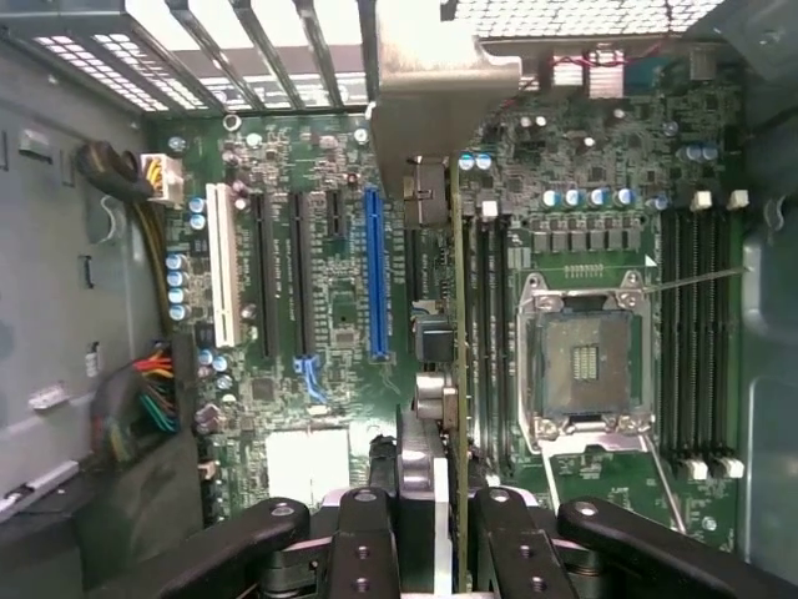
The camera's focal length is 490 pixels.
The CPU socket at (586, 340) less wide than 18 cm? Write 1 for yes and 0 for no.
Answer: 1
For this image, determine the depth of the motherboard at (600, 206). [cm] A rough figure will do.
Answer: It's roughly 27 cm from the lens.
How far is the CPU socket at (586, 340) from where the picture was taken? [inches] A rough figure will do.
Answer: Close to 11 in.
